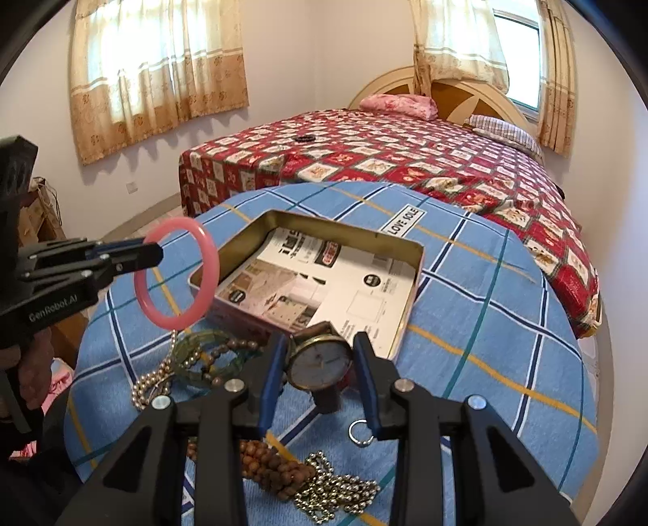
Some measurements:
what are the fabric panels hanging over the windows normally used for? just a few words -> blocking light and giving privacy
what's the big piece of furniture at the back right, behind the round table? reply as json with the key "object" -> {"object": "bed"}
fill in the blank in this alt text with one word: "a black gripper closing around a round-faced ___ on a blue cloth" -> watch
Give me the depth of pixel 449,333. -> Maybe 8.2 inches.
Please report the distance between the lens and pixel 362,151. -> Close to 24.6 inches.
Between the round watch @ 322,362 and the printed sheet @ 357,283, which is further from where the shot was taken? -> The printed sheet, it's more distant.
